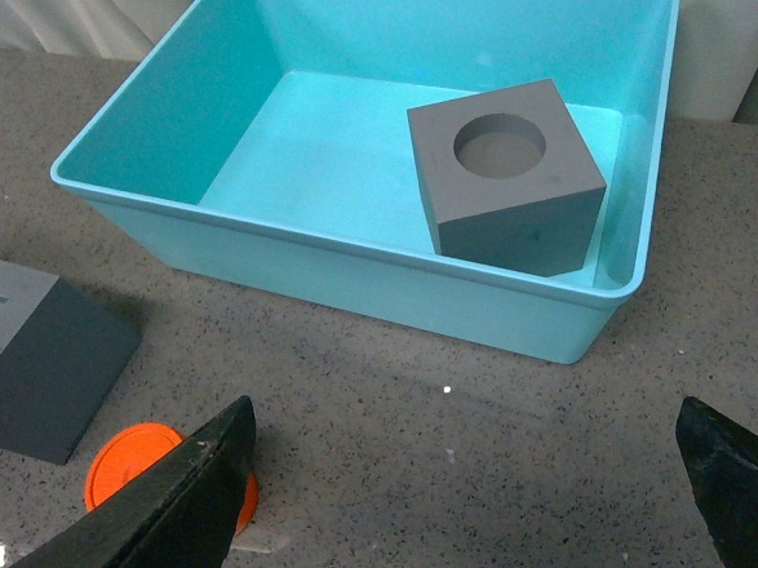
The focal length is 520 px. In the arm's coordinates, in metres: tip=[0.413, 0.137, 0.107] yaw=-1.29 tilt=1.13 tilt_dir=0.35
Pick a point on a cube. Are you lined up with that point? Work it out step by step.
Cube: at (512, 185)
Spot straight below the gripper: (483, 555)
Error right in the picture ~ 0.029 m
Error up in the picture ~ 0.161 m
Picture right, in the arm's axes = (cos(yaw), sin(yaw)) = (cos(-1.29), sin(-1.29)) = (0.277, -0.961)
Picture up, in the arm's axes = (-sin(yaw), cos(yaw)) = (0.961, 0.277)
Move = error right * picture right + error up * picture up = 0.029 * (0.277, -0.961) + 0.161 * (0.961, 0.277) = (0.163, 0.017) m
Goal = tip + move = (0.413, 0.137) + (0.163, 0.017) = (0.576, 0.154) m
Distance to move = sqrt(0.163**2 + 0.017**2) = 0.164 m
Lined up (within 0.02 m)? 0.164 >= 0.02, so no
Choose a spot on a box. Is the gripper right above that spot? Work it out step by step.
Box: at (251, 154)
Spot straight below the gripper: (483, 555)
Error right in the picture ~ -0.167 m
Error up in the picture ~ 0.293 m
Picture right, in the arm's axes = (cos(yaw), sin(yaw)) = (cos(-1.29), sin(-1.29)) = (0.277, -0.961)
Picture up, in the arm's axes = (-sin(yaw), cos(yaw)) = (0.961, 0.277)
Move = error right * picture right + error up * picture up = -0.167 * (0.277, -0.961) + 0.293 * (0.961, 0.277) = (0.235, 0.242) m
Goal = tip + move = (0.413, 0.137) + (0.235, 0.242) = (0.648, 0.379) m
Distance to move = sqrt(0.235**2 + 0.242**2) = 0.337 m
Lined up (within 0.02 m)? 0.337 >= 0.02, so no
